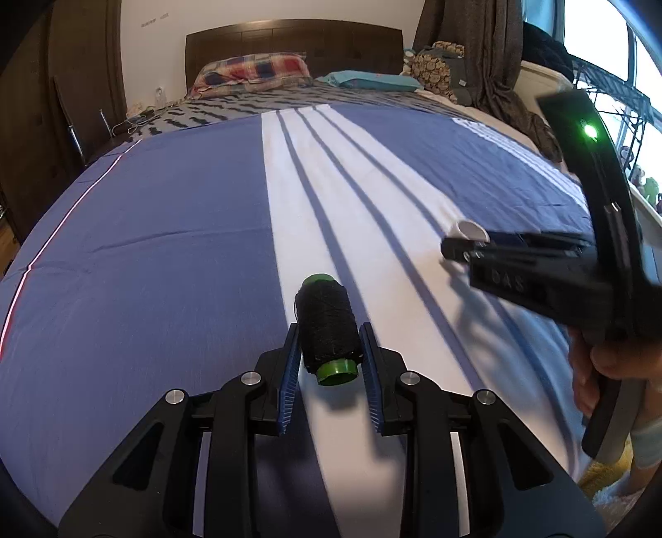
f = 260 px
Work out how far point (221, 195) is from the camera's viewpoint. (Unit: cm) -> 27.0 cm
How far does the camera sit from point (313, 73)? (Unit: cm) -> 129.0 cm
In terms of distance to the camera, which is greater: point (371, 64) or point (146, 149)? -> point (371, 64)
